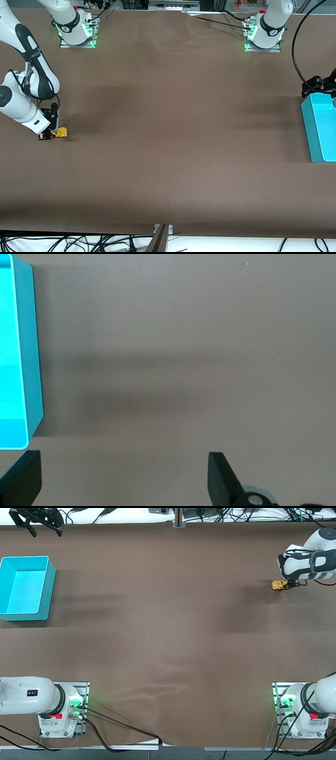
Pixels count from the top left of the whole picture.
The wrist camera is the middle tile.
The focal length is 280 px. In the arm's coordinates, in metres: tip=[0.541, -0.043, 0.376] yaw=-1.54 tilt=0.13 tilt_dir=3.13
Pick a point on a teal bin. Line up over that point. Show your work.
Teal bin: at (31, 362)
Spot straight below the gripper: (139, 339)
Offset right in the image: about -0.190 m
Offset up in the image: about -0.026 m
Image right, in the arm's axes = (cos(yaw), sin(yaw)) = (cos(-1.54), sin(-1.54)) = (0.031, -1.000)
Image up, in the arm's axes = (-sin(yaw), cos(yaw)) = (1.000, 0.031)
Move = offset right * image right + offset up * image up = -0.190 * (0.031, -1.000) + (-0.026) * (1.000, 0.031) = (-0.032, 0.189) m
Target = tip + move = (0.541, -0.043) + (-0.032, 0.189) = (0.509, 0.146) m
Length of the move = sqrt((-0.032)^2 + 0.189^2) = 0.192 m
Lined up to begin with (within 0.02 m)? 0.192 >= 0.02, so no
